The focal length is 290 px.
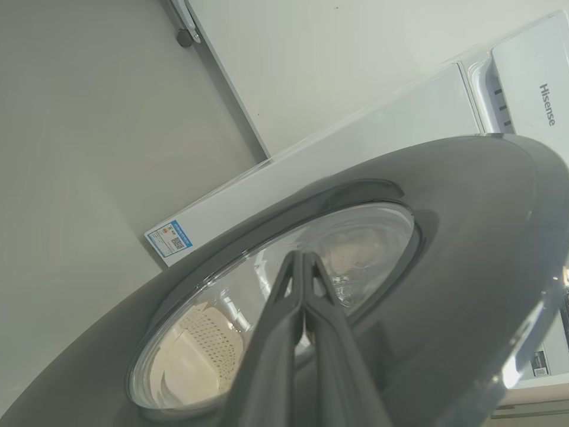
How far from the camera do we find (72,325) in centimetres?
49.9

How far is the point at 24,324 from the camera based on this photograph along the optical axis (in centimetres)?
43.9

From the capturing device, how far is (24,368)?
419 millimetres

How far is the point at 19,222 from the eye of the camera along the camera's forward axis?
477 mm

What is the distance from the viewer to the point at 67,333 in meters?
0.489

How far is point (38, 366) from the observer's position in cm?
43.6
